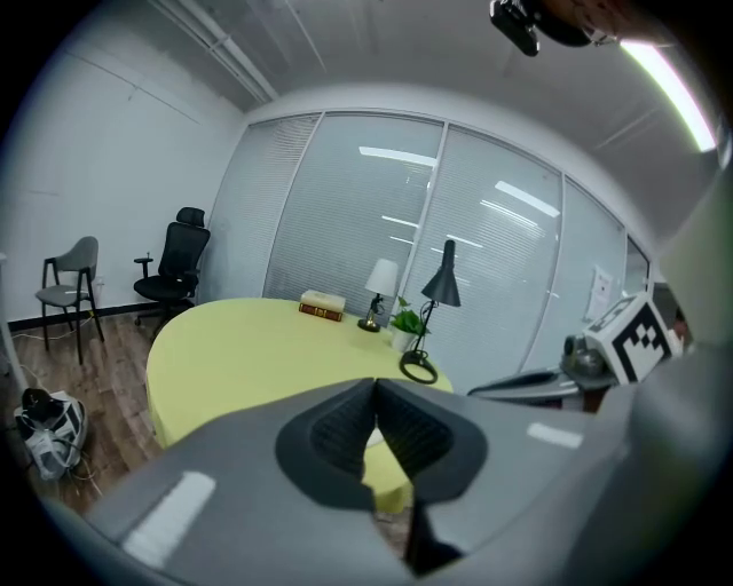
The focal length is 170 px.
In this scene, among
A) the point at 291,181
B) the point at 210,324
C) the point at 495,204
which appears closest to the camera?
the point at 210,324

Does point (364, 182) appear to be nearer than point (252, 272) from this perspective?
Yes

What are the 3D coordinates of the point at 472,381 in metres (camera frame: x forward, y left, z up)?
(1.080, -0.752, -0.659)

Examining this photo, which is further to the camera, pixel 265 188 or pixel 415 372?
pixel 265 188

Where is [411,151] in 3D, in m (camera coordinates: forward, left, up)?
(1.068, -0.312, 1.060)

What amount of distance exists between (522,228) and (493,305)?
608 millimetres

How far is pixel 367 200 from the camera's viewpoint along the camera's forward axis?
115.1 centimetres

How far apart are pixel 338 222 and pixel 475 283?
3.441 ft

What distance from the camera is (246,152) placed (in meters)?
1.343

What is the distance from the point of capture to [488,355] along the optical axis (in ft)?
3.449

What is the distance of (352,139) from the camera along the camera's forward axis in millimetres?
1140

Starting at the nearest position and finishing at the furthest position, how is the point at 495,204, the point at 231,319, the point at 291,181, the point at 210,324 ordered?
1. the point at 210,324
2. the point at 231,319
3. the point at 495,204
4. the point at 291,181

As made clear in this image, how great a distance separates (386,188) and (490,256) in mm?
868

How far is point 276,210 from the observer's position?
1.290 meters

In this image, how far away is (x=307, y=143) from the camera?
1201mm

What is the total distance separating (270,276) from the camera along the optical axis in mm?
1329

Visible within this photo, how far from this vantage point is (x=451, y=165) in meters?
1.023

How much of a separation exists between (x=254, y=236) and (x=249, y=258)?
205 millimetres

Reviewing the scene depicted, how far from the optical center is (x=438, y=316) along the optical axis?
1.106 m

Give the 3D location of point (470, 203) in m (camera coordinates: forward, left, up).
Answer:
(1.021, -0.692, 0.620)

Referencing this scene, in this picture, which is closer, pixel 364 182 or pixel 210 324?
pixel 210 324

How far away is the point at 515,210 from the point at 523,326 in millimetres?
848

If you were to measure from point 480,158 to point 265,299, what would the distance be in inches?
69.01
